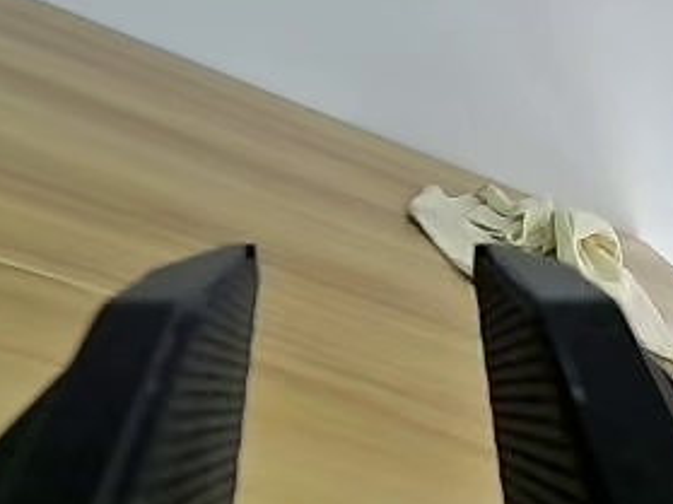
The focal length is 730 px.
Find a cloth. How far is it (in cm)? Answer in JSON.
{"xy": [464, 223], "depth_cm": 60.0}
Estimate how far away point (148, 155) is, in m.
0.476
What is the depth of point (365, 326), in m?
0.392
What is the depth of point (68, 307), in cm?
30.1
